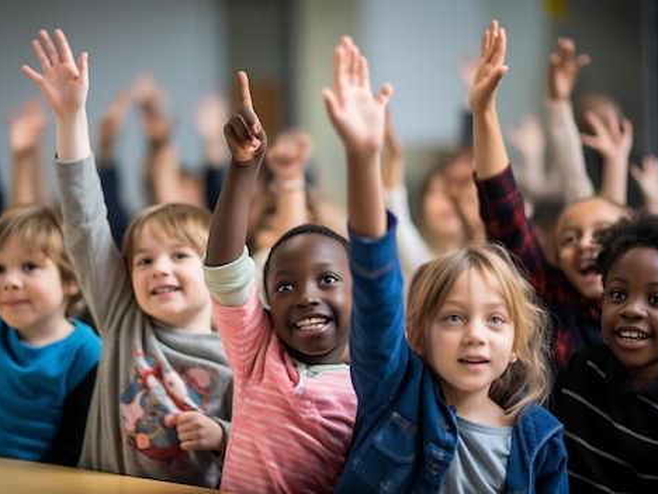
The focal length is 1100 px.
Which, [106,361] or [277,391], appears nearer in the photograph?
[277,391]

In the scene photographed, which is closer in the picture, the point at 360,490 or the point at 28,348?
the point at 360,490

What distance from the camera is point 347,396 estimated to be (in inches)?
81.6

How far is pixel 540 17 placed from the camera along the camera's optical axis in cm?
668

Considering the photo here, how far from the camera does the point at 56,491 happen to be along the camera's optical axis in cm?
209

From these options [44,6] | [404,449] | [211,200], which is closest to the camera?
[404,449]

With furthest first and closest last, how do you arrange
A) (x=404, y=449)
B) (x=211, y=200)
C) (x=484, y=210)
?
1. (x=211, y=200)
2. (x=484, y=210)
3. (x=404, y=449)

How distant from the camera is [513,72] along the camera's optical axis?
6.86 m

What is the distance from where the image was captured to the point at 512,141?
6483 mm

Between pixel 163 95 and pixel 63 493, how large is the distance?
5.87m

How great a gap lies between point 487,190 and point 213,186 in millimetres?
3053

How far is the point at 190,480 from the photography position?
93.8 inches

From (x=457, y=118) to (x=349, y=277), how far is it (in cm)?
539

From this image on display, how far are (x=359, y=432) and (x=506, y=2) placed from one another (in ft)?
17.9

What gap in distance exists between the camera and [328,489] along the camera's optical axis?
2.06 metres

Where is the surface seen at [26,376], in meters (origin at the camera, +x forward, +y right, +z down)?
(2.56, -0.71, 0.30)

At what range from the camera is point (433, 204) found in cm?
499

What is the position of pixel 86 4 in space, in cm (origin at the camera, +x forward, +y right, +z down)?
(741, -164, -164)

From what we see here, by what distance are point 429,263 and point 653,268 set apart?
17.0 inches

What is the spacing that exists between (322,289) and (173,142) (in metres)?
5.73

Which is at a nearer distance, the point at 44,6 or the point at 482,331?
the point at 482,331

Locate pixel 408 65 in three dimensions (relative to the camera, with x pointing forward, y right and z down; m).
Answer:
(7.50, 0.54, -1.23)

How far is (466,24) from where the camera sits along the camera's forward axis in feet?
23.8
